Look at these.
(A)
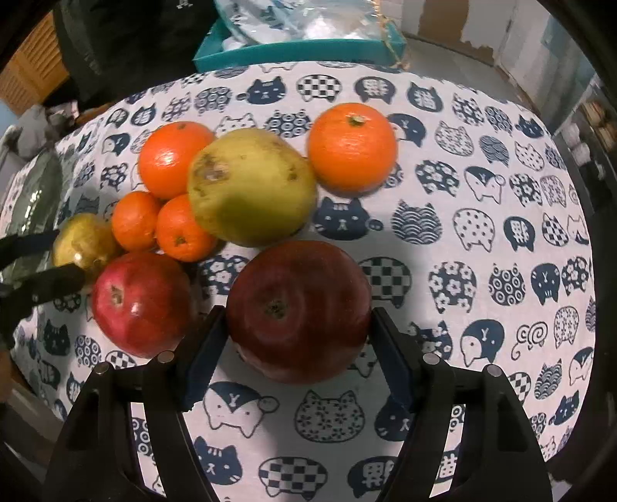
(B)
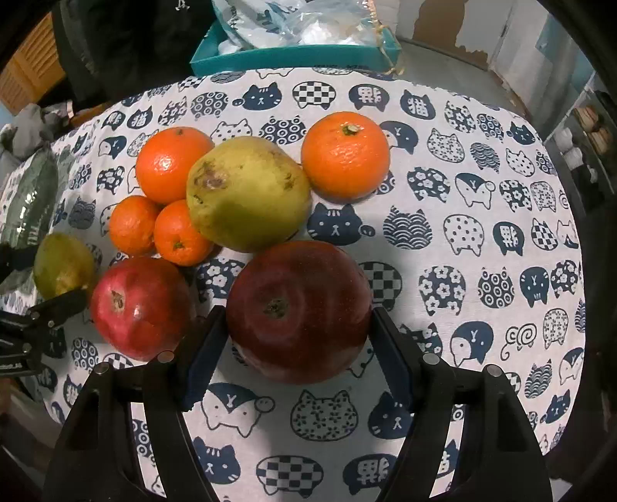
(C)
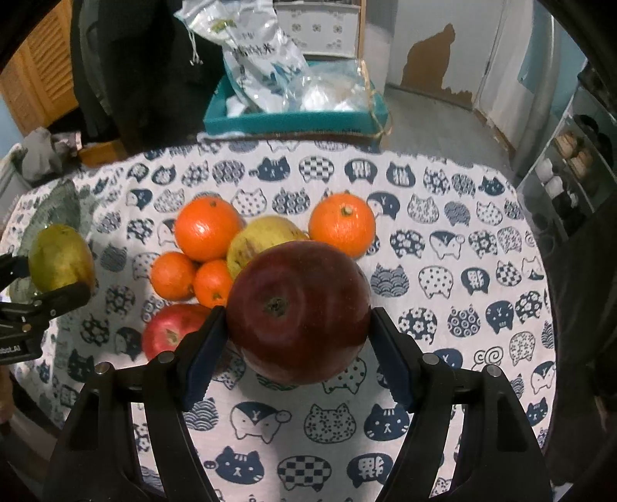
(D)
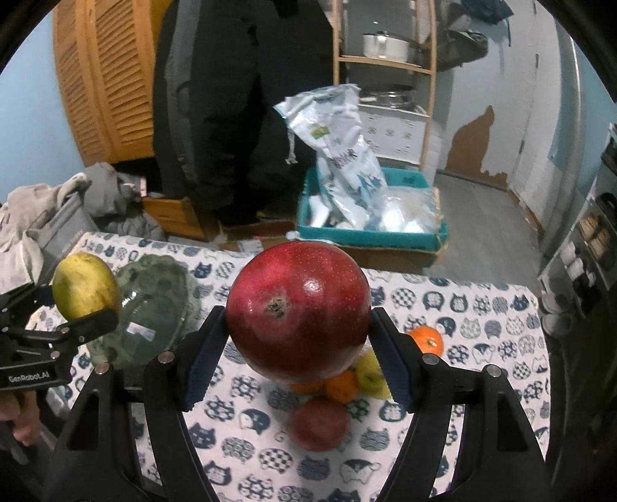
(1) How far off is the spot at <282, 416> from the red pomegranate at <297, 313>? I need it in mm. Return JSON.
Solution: {"result_mm": 249}
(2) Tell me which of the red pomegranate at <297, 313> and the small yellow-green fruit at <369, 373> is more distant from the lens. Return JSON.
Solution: {"result": "small yellow-green fruit"}
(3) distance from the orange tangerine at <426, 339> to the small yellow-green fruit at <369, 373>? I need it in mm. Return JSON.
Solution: {"result_mm": 93}
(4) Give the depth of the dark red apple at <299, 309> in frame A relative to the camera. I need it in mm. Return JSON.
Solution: {"result_mm": 86}
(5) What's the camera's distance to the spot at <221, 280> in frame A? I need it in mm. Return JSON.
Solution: {"result_mm": 156}
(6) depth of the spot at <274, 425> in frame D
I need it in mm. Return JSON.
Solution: {"result_mm": 239}
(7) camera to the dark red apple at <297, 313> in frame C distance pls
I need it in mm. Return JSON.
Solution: {"result_mm": 86}
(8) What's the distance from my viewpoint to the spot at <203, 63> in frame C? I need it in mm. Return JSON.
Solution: {"result_mm": 388}
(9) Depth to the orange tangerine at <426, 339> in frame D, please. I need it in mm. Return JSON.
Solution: {"result_mm": 260}
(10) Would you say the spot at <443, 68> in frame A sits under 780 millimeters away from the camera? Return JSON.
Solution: {"result": true}
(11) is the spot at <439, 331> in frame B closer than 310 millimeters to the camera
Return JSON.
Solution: {"result": true}
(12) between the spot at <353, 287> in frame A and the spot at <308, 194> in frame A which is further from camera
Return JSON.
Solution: {"result": "spot at <308, 194> in frame A"}
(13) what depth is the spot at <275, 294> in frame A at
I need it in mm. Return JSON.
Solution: {"result_mm": 90}
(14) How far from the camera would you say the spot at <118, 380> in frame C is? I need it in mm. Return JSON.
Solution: {"result_mm": 58}
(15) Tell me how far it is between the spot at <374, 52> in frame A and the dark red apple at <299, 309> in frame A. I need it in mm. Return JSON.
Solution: {"result_mm": 393}
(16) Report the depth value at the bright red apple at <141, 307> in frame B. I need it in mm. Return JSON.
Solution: {"result_mm": 99}
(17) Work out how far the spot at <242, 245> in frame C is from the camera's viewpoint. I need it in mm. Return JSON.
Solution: {"result_mm": 157}
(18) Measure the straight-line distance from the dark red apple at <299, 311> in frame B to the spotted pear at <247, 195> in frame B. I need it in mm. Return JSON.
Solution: {"result_mm": 58}
